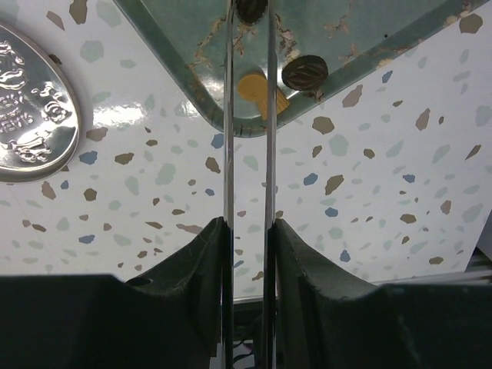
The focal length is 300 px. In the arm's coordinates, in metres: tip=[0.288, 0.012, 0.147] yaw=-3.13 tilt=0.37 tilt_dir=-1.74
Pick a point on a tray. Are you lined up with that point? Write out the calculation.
Tray: pixel (357, 34)
Going straight down, the gripper lands at: (240, 138)
Gap right in the image ≈ 0.092 m
Gap up in the image ≈ 0.078 m
Image right, in the arm's axes = (cos(yaw), sin(yaw)) = (cos(-3.13), sin(-3.13)) = (-1.000, -0.012)
Image up, in the arm's axes = (-sin(yaw), cos(yaw)) = (0.012, -1.000)
Move = gap right · image right + gap up · image up = 0.092 · (-1.000, -0.012) + 0.078 · (0.012, -1.000) = (-0.091, -0.079) m
New position = tip + move = (0.288, 0.012) + (-0.091, -0.079) = (0.197, -0.067) m
Length of the move = √((-0.091)² + (-0.079)²) = 0.121 m
Lined up (within 0.02 m)? 0.121 ≥ 0.02, so no
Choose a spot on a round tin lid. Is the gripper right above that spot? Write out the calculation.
Round tin lid: pixel (40, 111)
Going straight down, the gripper lands at: (240, 138)
Gap right in the image ≈ -0.168 m
Gap up in the image ≈ 0.022 m
Image right, in the arm's axes = (cos(yaw), sin(yaw)) = (cos(-3.13), sin(-3.13)) = (-1.000, -0.012)
Image up, in the arm's axes = (-sin(yaw), cos(yaw)) = (0.012, -1.000)
Move = gap right · image right + gap up · image up = -0.168 · (-1.000, -0.012) + 0.022 · (0.012, -1.000) = (0.168, -0.020) m
New position = tip + move = (0.288, 0.012) + (0.168, -0.020) = (0.456, -0.008) m
Length of the move = √(0.168² + (-0.020)²) = 0.169 m
Lined up (within 0.02 m)? 0.169 ≥ 0.02, so no
